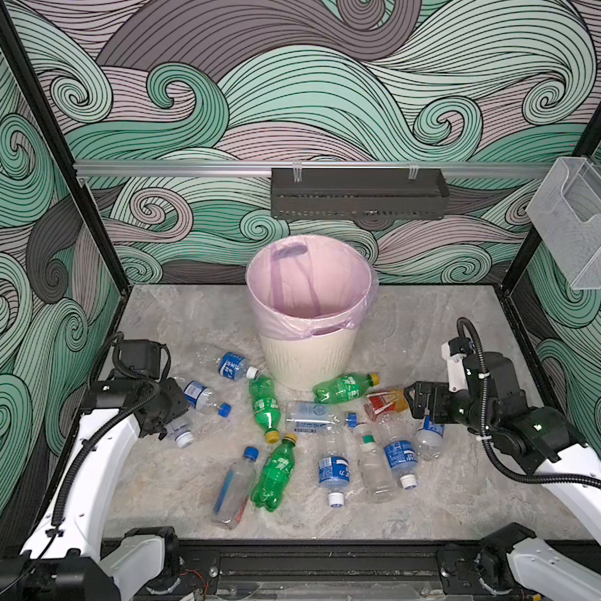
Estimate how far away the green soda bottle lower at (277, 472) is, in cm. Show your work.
Edge pixels: (259, 508), (295, 435)
Physical span ≈ 16.4 cm
Span in the image = √((295 − 259)² + (508 − 435)²) = 81 px
Focal length ≈ 400 px
Distance from the camera = focal length × physical span / span in the image = 400 × 16.4 / 81 = 81.0 cm
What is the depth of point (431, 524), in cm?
80.7
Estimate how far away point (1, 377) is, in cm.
77.5
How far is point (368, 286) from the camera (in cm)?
82.3
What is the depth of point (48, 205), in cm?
90.9
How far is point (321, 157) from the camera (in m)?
0.967
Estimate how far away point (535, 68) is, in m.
0.827
